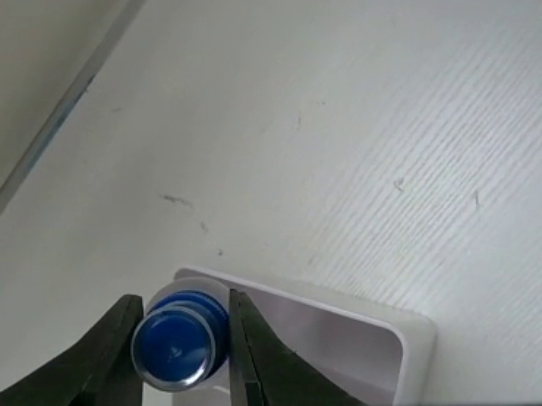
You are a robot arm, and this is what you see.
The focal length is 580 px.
<question>Is the spot at (374,295) or the spot at (182,336) the nearer one?</question>
<answer>The closer one is the spot at (182,336).</answer>
<question>Say which is nearer to the lens: the spot at (492,393) or the small blue-capped bottle at (177,343).</question>
<answer>The small blue-capped bottle at (177,343), it seems.</answer>
<question>Estimate, in the real 3D scene, the distance from the small blue-capped bottle at (177,343) to the spot at (182,336).</question>
<answer>Estimated: 0.2 centimeters.</answer>
